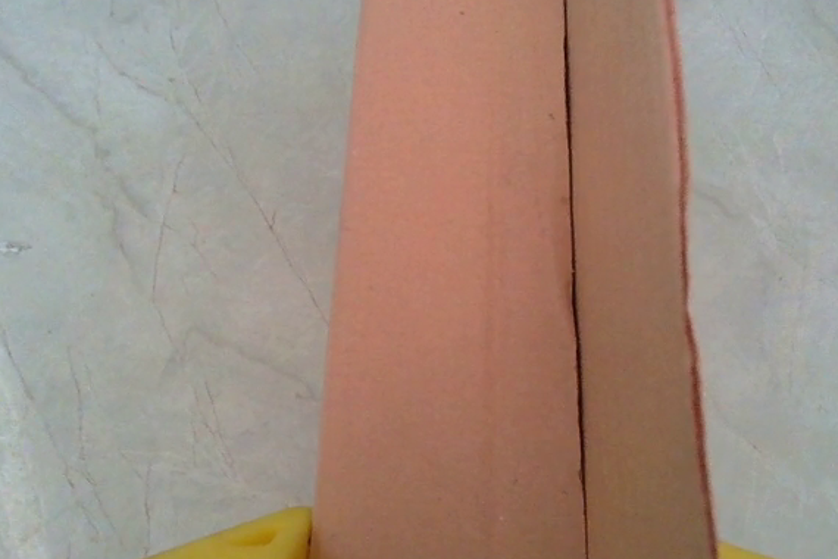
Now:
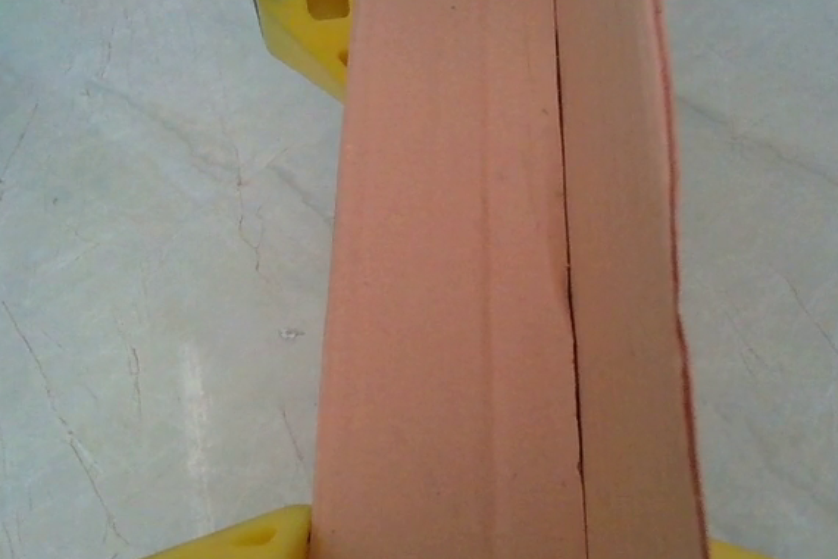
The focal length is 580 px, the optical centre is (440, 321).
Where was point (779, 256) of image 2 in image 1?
hidden
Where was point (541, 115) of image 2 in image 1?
moved
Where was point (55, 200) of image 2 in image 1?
out of view
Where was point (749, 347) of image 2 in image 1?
hidden
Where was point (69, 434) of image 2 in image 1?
out of view
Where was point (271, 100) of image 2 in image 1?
out of view
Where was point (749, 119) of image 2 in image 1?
hidden
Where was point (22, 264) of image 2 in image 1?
out of view
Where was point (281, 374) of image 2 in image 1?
[0, 297]
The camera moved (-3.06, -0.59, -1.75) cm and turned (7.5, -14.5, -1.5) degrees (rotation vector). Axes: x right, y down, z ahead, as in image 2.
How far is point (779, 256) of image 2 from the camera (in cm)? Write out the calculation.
In image 1: hidden, so can't triangulate
Depth by eye ≈ 25.5 cm
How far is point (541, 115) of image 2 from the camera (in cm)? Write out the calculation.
In image 1: it moved, so can't triangulate
Depth by eye ≈ 9.9 cm
